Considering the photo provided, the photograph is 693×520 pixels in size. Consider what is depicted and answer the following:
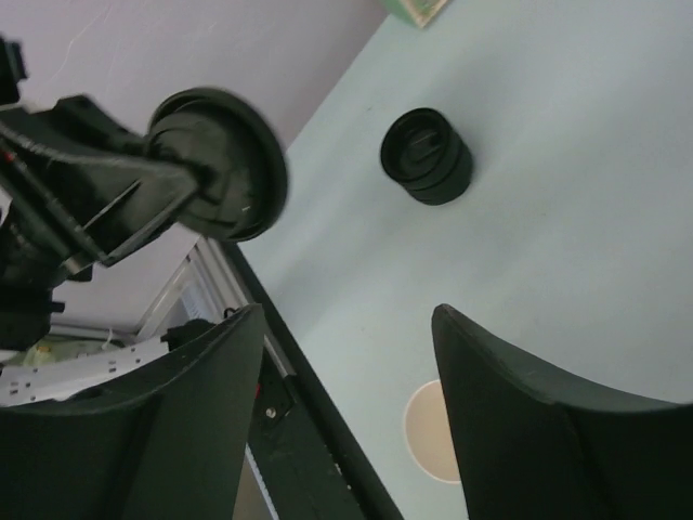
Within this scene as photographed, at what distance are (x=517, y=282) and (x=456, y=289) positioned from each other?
7.0 centimetres

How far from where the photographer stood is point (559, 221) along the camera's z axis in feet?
1.49

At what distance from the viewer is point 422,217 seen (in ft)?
1.82

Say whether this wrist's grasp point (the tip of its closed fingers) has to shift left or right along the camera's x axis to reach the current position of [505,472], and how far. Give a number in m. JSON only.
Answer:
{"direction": "right", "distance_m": 0.031}

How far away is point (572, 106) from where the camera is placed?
1.567ft

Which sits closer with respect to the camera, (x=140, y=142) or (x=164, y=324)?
(x=140, y=142)

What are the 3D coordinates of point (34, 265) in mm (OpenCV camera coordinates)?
(-227, 2, 300)

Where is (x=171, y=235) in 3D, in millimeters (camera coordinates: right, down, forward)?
(-341, -51, 800)

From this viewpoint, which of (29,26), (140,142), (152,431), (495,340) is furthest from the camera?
(29,26)

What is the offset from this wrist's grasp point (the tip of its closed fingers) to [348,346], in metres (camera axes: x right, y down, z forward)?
(-0.003, 0.095, 0.422)

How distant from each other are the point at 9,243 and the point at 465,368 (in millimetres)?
326

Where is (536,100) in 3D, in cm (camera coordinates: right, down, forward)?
(22.3, -19.5, 50.5)

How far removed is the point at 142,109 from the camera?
0.63m

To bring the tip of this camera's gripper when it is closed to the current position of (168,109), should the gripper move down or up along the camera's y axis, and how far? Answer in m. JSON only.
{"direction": "up", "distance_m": 0.100}

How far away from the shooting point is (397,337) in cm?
53.1

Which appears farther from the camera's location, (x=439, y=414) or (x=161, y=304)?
(x=161, y=304)

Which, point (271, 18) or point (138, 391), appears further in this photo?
point (271, 18)

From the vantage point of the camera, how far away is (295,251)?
680 millimetres

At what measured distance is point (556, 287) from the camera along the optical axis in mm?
437

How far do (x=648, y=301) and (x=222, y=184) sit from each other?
38.7 centimetres

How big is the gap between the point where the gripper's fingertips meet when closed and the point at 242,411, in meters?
0.05

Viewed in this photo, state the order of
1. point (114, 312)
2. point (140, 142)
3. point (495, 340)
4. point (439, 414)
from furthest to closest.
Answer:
point (114, 312) → point (439, 414) → point (140, 142) → point (495, 340)

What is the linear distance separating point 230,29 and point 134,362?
0.48 meters

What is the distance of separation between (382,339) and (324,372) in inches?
4.02

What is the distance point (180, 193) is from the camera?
0.756 feet

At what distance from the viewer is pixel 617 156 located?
43.5cm

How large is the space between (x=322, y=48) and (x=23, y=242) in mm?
570
